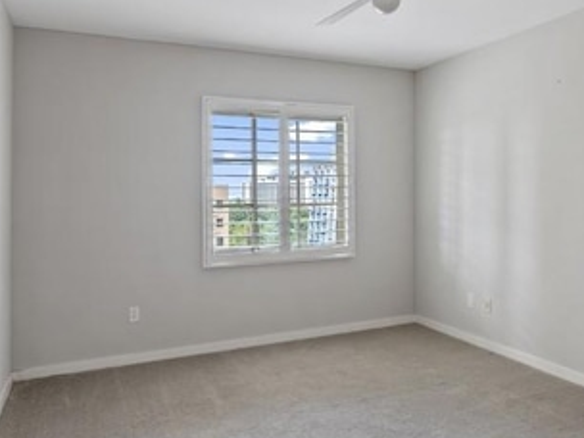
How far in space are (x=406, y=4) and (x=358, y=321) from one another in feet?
9.61

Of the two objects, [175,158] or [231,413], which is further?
[175,158]

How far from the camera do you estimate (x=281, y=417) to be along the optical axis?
11.0ft

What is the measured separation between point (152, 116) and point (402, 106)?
2.35 meters

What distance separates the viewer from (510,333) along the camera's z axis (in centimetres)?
429

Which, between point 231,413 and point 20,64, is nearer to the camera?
point 231,413

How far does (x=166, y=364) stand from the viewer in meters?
4.39

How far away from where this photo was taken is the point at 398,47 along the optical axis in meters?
4.44

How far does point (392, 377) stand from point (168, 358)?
1759mm

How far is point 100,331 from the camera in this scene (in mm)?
4337

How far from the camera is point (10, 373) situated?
4095 millimetres

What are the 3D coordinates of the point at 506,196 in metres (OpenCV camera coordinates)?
(1.70, -0.18, 4.26)

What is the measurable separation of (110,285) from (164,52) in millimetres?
1843

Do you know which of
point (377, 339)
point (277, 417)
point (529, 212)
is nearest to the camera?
point (277, 417)

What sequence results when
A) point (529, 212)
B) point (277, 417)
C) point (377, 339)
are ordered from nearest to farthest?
point (277, 417), point (529, 212), point (377, 339)

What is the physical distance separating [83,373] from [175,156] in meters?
1.72

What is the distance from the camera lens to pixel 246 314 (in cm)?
477

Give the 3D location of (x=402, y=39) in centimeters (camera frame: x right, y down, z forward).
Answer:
(87, -141, 421)

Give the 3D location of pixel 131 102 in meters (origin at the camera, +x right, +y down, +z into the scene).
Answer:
(-1.22, -0.91, 4.34)

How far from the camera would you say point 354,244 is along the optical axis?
202 inches

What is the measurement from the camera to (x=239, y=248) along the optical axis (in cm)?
473

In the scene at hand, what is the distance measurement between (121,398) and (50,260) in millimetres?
1169
